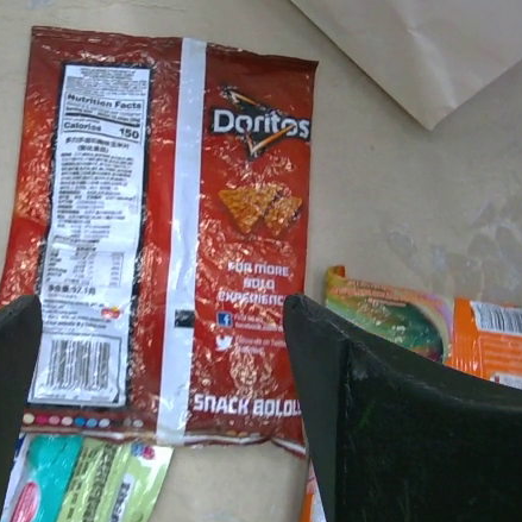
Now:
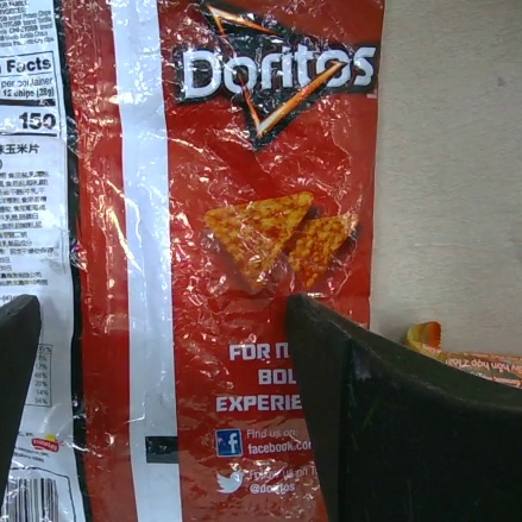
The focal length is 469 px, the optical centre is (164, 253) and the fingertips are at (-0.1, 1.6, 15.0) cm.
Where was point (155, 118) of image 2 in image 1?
[196, 139]
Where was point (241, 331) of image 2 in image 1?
[236, 255]
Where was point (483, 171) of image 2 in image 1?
[365, 191]
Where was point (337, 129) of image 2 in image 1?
[290, 157]
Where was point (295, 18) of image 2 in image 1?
[271, 101]
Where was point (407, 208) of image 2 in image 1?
[326, 206]
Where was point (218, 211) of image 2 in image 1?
[226, 191]
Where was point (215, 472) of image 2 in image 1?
[215, 336]
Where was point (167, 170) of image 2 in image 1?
[200, 166]
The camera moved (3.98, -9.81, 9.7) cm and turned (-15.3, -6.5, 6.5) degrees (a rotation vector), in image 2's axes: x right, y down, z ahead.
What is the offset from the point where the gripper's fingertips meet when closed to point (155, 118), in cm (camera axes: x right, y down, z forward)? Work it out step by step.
Match in image 1: (196, 139)
Lens distortion: small
Without the rotation = (196, 139) rotated by (15.3, 6.5, -6.5) degrees = (234, -16)
Shift in y = -16 - 118 = -134 px
Pixels from centre = -16 - 253 = -269 px
Depth = (focal length * move down - pixels from centre * move ahead) / shift = (469 * (-9.81) - (-269) * 9.7) / (-134) = (-4600.89 - (-2609.3)) / (-134) = -1991.59 / (-134) = 14.9 cm
Right of the camera = (x - centre x) * depth / focal length = (155 - 164) * 14.9 / 469 = -0.3 cm
Down from the camera = (y - centre y) * depth / focal length = (118 - 253) * 14.9 / 469 = -4.3 cm
From the fingertips = (right, down, depth) - fingertips = (-0.3, -4.3, 14.9) - (-0.1, 1.6, 15.0) = (-0.2, -5.9, -0.1) cm
Between the fingers? no
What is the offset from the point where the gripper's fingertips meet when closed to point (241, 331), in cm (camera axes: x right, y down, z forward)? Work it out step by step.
Match in image 1: (236, 255)
Lens distortion: small
Without the rotation = (236, 255) rotated by (15.3, 6.5, -6.5) degrees = (288, 113)
Shift in y = 113 - 331 = -218 px
Pixels from centre = 113 - 253 = -140 px
Depth = (focal length * move down - pixels from centre * move ahead) / shift = (469 * (-9.81) - (-140) * 9.7) / (-218) = (-4600.89 - (-1358)) / (-218) = -3242.89 / (-218) = 14.9 cm
Right of the camera = (x - centre x) * depth / focal length = (241 - 164) * 14.9 / 469 = 2.4 cm
Down from the camera = (y - centre y) * depth / focal length = (331 - 253) * 14.9 / 469 = 2.5 cm
From the fingertips = (right, down, depth) - fingertips = (2.4, 2.5, 14.9) - (-0.1, 1.6, 15.0) = (2.5, 0.9, -0.1) cm
Between the fingers? maybe
